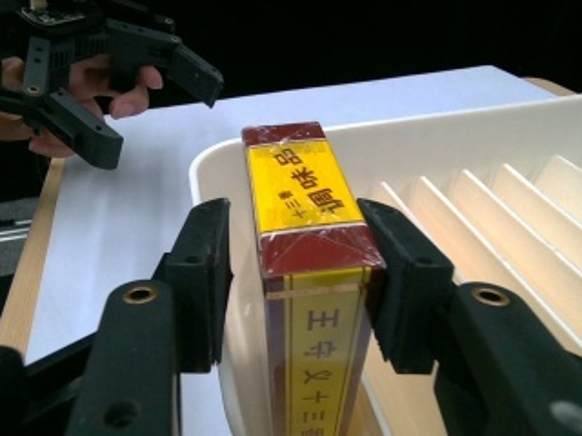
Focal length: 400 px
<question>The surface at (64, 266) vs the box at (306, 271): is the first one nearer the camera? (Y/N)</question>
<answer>N</answer>
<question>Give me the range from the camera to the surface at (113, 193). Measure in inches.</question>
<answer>That's 11.6 inches.</answer>
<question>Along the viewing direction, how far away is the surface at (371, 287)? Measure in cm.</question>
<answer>Maybe 8.3 centimeters.</answer>
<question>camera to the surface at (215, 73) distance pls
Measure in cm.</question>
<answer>Approximately 25.4 centimeters.</answer>
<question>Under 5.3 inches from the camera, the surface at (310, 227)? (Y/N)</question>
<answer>Y</answer>
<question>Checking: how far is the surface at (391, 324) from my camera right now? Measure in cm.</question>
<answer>Depth: 8.2 centimeters.</answer>
